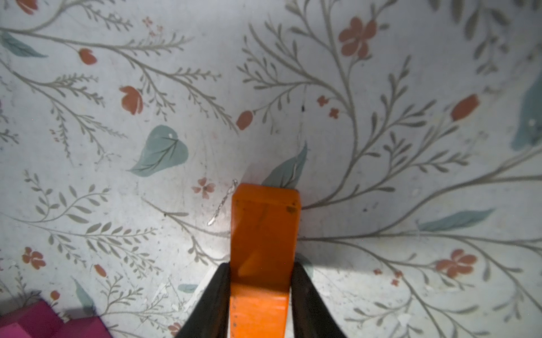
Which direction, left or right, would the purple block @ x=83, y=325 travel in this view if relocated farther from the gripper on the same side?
Left
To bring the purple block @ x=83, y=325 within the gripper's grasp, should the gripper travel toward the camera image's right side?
No
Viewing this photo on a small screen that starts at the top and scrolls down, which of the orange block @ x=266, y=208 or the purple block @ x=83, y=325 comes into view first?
The orange block
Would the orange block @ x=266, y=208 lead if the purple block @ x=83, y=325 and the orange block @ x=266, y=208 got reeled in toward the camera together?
Yes
